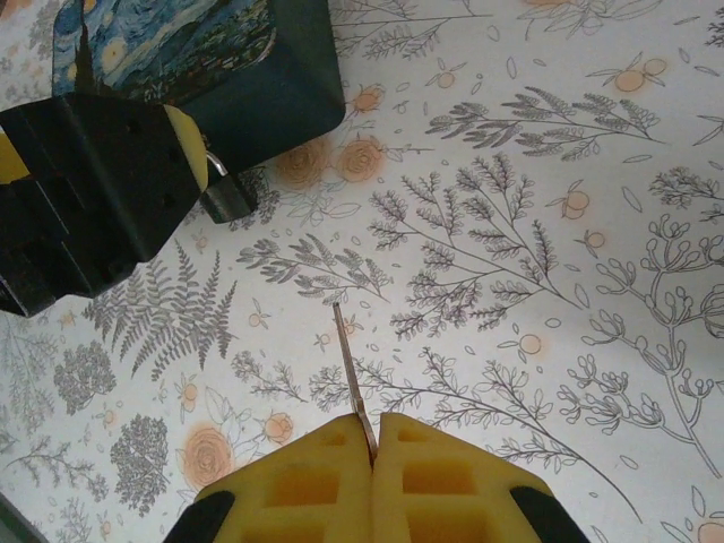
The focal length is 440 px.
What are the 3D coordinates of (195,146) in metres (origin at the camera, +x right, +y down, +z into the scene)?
(-0.069, -0.051, 0.179)

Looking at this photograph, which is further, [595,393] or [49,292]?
[595,393]

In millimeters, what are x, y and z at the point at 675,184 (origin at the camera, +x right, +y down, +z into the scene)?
(133, -37, 186)

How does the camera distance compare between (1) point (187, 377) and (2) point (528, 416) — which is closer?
(2) point (528, 416)

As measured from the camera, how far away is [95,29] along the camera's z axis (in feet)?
0.896

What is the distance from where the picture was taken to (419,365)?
222 mm

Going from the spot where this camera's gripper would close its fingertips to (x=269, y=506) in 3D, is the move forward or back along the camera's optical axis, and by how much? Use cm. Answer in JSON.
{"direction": "back", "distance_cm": 3.0}

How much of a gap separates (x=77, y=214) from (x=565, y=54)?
0.226 meters

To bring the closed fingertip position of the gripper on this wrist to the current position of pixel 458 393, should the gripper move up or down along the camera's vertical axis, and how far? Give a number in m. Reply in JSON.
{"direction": "down", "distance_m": 0.023}

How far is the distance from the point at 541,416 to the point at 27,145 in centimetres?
21.8

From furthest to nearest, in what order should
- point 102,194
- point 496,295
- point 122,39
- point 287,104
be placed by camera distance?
point 122,39 → point 287,104 → point 496,295 → point 102,194

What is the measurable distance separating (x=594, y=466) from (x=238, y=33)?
0.834ft

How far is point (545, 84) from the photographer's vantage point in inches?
8.62

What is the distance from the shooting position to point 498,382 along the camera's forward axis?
20.4 centimetres

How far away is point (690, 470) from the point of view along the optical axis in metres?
0.167

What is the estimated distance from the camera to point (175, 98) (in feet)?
0.741

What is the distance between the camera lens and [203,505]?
0.062 m

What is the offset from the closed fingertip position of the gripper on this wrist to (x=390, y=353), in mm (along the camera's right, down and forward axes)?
(12, 7, 136)

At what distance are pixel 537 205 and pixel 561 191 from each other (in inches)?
0.47

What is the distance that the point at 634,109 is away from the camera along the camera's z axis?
19.9 cm

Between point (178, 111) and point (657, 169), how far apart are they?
0.202m

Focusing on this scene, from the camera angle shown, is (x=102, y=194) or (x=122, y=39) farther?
(x=122, y=39)

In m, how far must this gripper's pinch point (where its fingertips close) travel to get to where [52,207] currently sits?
0.125

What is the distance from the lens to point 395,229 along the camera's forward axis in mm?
241

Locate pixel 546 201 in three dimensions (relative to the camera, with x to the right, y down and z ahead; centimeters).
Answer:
(8.6, -3.3, 20.9)

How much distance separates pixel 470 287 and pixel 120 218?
6.05 inches

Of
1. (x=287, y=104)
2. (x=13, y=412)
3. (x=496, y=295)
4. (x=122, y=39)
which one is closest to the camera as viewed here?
(x=496, y=295)
